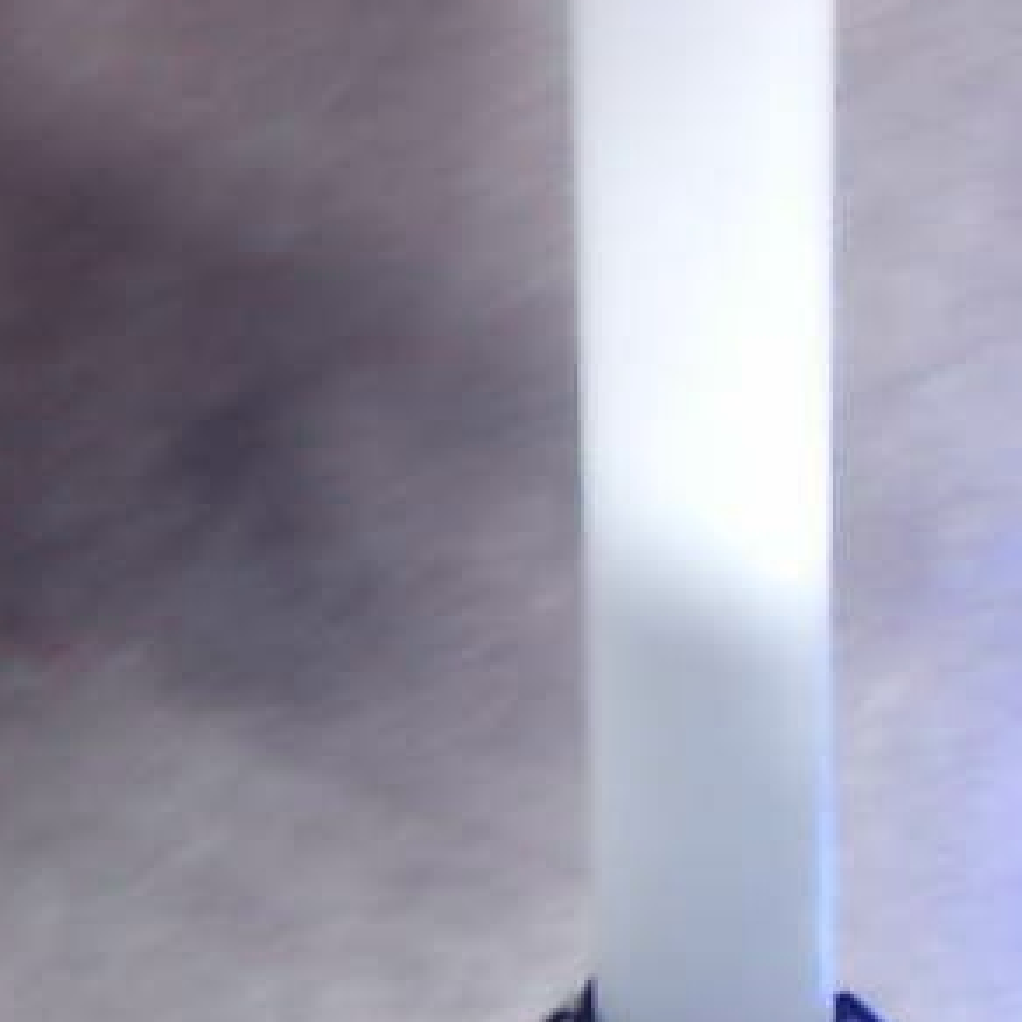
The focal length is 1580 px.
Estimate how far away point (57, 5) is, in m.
0.197
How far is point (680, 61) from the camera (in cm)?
10.9
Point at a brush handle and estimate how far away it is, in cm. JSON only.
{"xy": [708, 768], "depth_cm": 11.4}
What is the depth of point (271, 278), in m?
0.203
